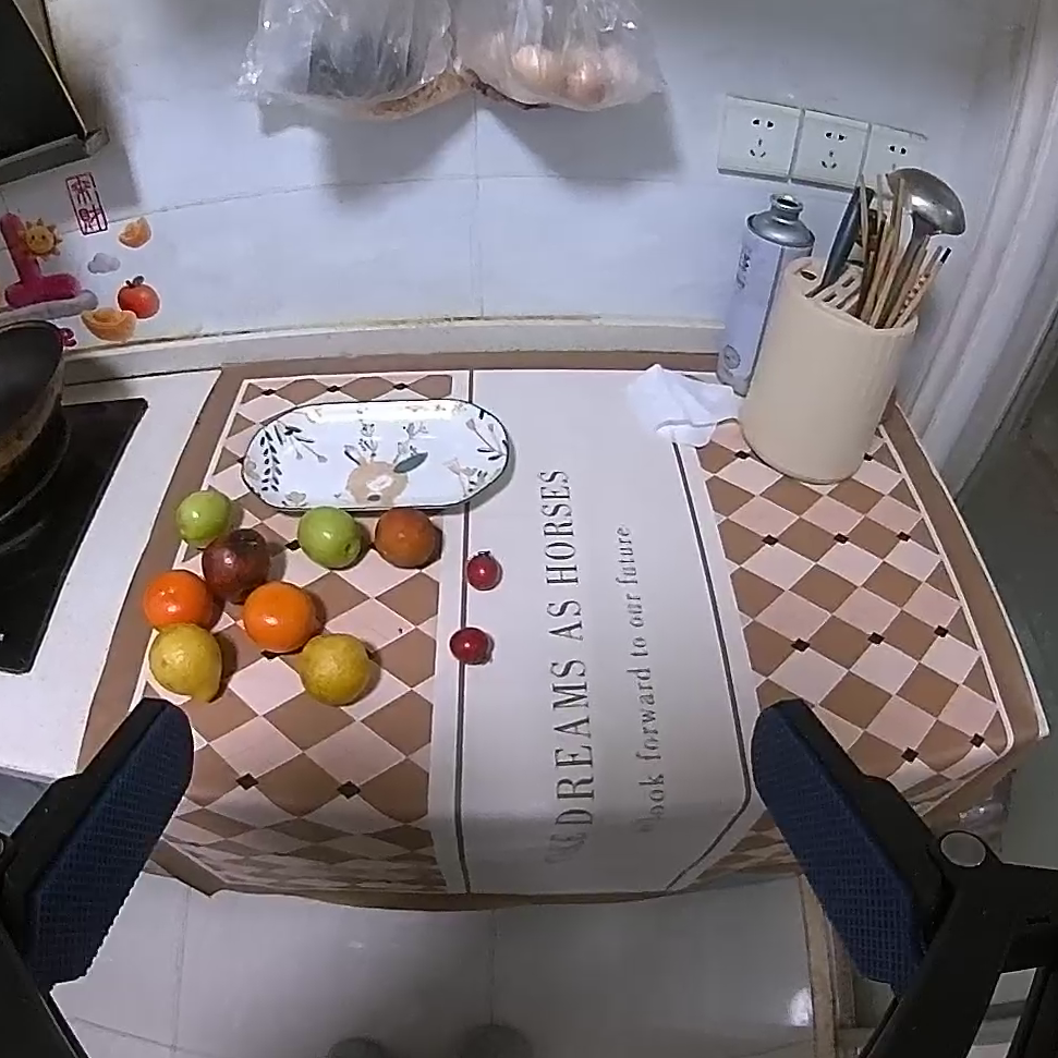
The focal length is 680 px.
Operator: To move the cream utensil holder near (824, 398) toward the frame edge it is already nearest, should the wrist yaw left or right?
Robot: left
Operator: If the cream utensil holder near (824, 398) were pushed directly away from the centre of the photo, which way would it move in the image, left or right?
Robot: right
